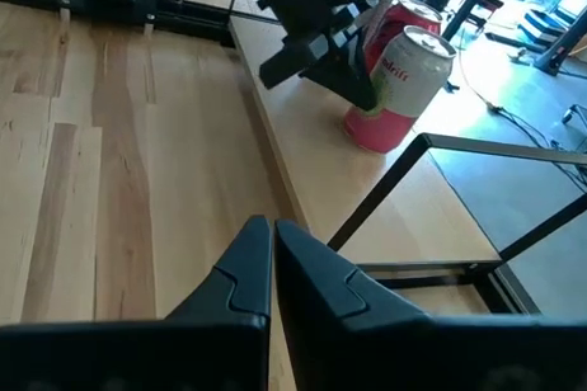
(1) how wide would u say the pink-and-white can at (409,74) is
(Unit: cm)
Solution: Approx. 6.3 centimetres
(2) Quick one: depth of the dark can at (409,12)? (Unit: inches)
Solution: Approx. 17.1 inches
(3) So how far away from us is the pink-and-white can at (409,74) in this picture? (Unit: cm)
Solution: Approx. 38.4 centimetres
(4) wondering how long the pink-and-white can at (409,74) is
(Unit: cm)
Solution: Approx. 13.0 centimetres
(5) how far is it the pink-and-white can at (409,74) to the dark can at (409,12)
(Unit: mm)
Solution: Approx. 96 millimetres
